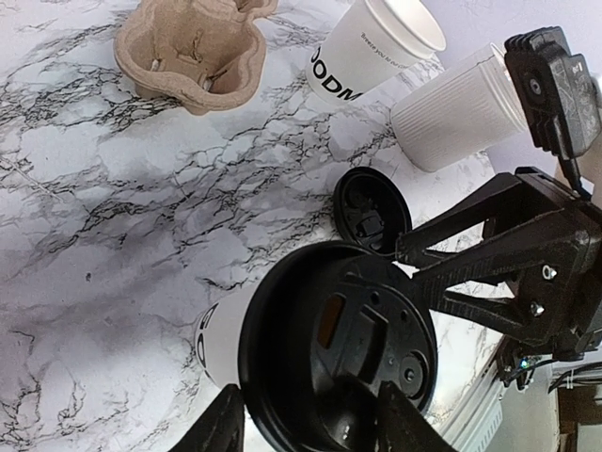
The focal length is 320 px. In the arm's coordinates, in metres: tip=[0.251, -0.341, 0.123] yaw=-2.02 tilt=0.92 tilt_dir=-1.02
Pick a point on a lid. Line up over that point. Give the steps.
Lid: at (337, 325)
Going straight down, the gripper lands at: (309, 397)
Gap right in the image ≈ 0.004 m
Gap up in the image ≈ 0.024 m
Image right, in the arm's axes = (cos(yaw), sin(yaw)) = (cos(-2.02), sin(-2.02)) = (-0.434, -0.901)
Image up, in the arm's axes = (-sin(yaw), cos(yaw)) = (0.901, -0.434)
Move = gap right × image right + gap up × image up = 0.004 × (-0.434, -0.901) + 0.024 × (0.901, -0.434) = (0.020, -0.014) m
Target = tip + move = (0.251, -0.341) + (0.020, -0.014) = (0.271, -0.355) m
Distance to move = √(0.020² + (-0.014)²) = 0.024 m
Lined up to begin with (within 0.02 m)? 0.024 ≥ 0.02, so no
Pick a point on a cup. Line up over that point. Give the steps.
Cup: at (467, 110)
Going straight down, the gripper lands at: (309, 397)
Gap right in the image ≈ 0.218 m
Gap up in the image ≈ 0.228 m
Image right, in the arm's axes = (cos(yaw), sin(yaw)) = (cos(-2.02), sin(-2.02)) = (-0.434, -0.901)
Image up, in the arm's axes = (-sin(yaw), cos(yaw)) = (0.901, -0.434)
Move = gap right × image right + gap up × image up = 0.218 × (-0.434, -0.901) + 0.228 × (0.901, -0.434) = (0.111, -0.295) m
Target = tip + move = (0.251, -0.341) + (0.111, -0.295) = (0.362, -0.636) m
Distance to move = √(0.111² + (-0.295)²) = 0.315 m
Lined up to begin with (within 0.02 m)? 0.315 ≥ 0.02, so no
